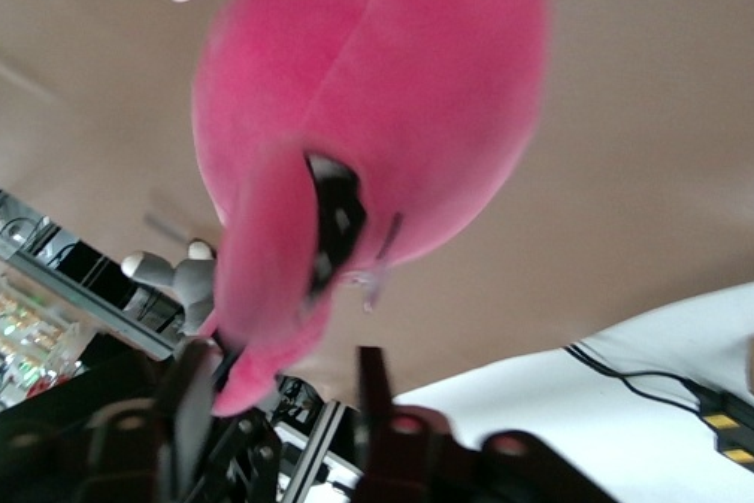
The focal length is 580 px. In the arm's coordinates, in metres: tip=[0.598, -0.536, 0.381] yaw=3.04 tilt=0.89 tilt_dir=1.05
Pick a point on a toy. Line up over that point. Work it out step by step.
Toy: pixel (368, 84)
Where the gripper would land: (314, 341)
Gap right in the image ≈ -0.015 m, ignoring height (the point only appears right of the landing spot because of the viewpoint)
Gap up in the image ≈ 0.043 m
Image right, in the arm's axes = (cos(yaw), sin(yaw)) = (cos(3.04), sin(3.04)) = (-0.995, 0.101)
Image up, in the arm's axes = (-sin(yaw), cos(yaw)) = (-0.101, -0.995)
Move = gap right × image right + gap up × image up = -0.015 × (-0.995, 0.101) + 0.043 × (-0.101, -0.995) = (0.011, -0.044) m
Target = tip + move = (0.598, -0.536) + (0.011, -0.044) = (0.609, -0.580) m
Distance to move = √(0.011² + (-0.044)²) = 0.045 m
Lined up before moving (within 0.02 m)? 0.045 ≥ 0.02, so no
